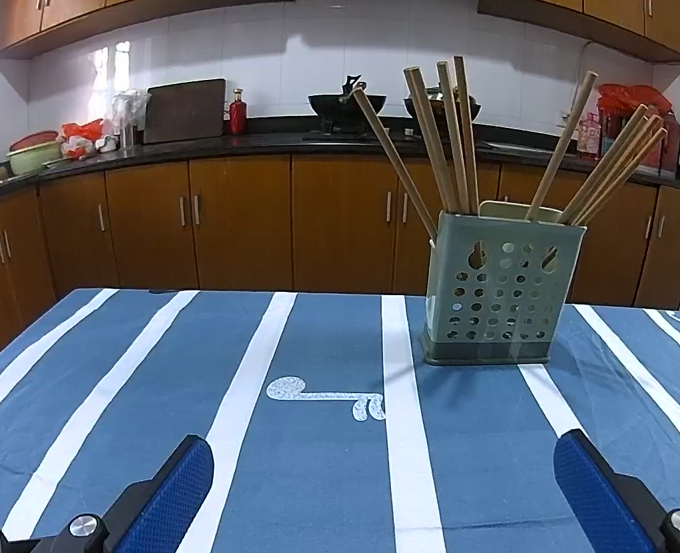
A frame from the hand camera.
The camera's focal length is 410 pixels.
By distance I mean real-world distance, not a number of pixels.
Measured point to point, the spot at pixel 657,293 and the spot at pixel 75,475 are 217.4 cm apart.
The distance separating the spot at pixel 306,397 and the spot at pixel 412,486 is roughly 11.9 cm.
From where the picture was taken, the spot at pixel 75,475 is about 22.1 cm away.
